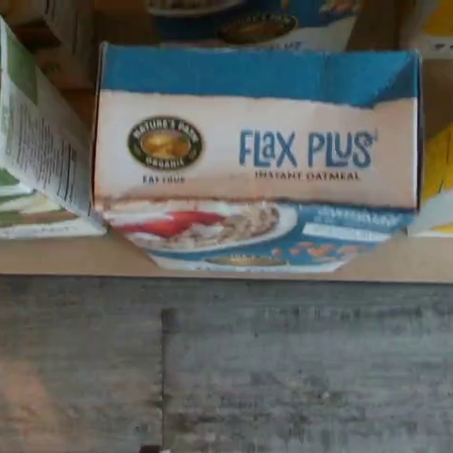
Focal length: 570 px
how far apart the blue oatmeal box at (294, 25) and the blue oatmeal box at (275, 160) 0.149 m
